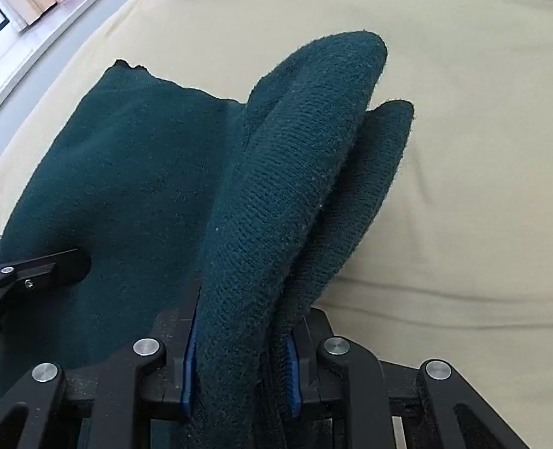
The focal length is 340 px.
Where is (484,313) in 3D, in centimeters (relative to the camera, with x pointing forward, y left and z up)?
(17.4, -12.7, -5.5)

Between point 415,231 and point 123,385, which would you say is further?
point 415,231

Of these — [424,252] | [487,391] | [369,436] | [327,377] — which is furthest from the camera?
[424,252]

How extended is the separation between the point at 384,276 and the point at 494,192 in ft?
0.348

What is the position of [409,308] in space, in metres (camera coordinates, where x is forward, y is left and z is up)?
(0.190, -0.081, -0.051)

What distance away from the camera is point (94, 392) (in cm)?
6.2

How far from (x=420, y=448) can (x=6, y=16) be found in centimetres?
303.8

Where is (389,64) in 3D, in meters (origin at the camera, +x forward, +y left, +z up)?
(0.307, -0.119, 0.161)

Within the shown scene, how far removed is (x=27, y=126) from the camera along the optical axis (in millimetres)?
484

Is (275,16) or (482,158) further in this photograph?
(275,16)

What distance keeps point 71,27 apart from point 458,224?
1710 millimetres

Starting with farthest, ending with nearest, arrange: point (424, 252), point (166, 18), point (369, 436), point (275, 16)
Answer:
point (166, 18), point (275, 16), point (424, 252), point (369, 436)

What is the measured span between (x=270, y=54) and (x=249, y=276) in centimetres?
35.6

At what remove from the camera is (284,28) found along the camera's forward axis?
1.296ft

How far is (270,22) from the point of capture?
41.7 cm

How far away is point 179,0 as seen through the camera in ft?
1.928

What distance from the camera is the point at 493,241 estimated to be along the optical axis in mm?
193

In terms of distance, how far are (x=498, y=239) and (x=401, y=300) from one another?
8.1 cm

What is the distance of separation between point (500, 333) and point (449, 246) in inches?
2.65

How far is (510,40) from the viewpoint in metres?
0.280

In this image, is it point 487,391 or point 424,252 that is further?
point 424,252

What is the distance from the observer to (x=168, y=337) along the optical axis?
0.085m

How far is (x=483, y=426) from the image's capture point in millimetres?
53
